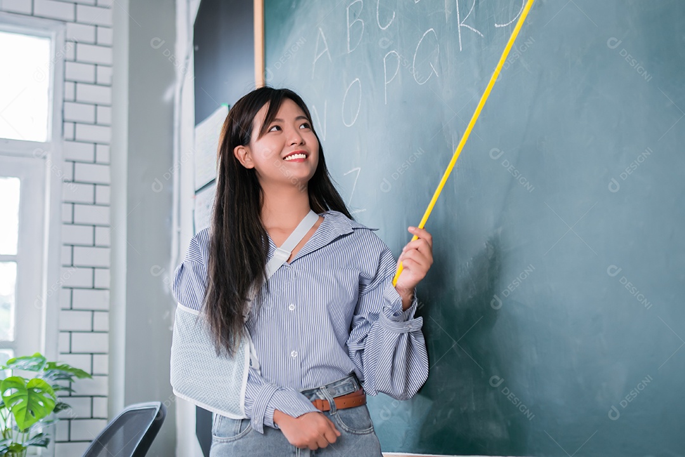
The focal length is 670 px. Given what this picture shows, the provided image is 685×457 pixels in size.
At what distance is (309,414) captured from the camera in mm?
1151

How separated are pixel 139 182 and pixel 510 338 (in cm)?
277

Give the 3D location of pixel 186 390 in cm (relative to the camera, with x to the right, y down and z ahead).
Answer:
(-29, 30, 126)

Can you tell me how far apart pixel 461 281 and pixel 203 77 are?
2243 mm

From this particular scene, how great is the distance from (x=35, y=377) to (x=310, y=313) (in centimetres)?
215

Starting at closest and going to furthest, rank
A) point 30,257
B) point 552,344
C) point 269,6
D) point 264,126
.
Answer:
point 552,344, point 264,126, point 269,6, point 30,257

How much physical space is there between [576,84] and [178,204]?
9.28 feet

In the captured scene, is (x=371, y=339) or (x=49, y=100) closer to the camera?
(x=371, y=339)

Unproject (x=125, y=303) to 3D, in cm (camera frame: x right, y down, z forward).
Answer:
(-111, 38, 341)

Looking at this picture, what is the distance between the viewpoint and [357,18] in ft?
5.85

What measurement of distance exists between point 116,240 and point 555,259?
2.81 m

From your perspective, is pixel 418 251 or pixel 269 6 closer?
pixel 418 251

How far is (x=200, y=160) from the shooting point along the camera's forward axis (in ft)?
10.8

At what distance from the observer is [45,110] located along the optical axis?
3559 millimetres

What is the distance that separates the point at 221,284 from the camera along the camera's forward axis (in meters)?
1.29

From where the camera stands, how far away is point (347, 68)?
1816 mm

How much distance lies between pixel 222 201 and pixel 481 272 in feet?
1.85

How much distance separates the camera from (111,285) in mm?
3457

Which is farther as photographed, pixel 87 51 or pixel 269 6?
pixel 87 51

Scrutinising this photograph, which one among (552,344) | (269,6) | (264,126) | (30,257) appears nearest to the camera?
(552,344)

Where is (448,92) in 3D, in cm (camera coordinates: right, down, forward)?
(22, -29, 142)

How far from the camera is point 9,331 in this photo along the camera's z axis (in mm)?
3346

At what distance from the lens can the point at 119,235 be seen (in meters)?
3.49
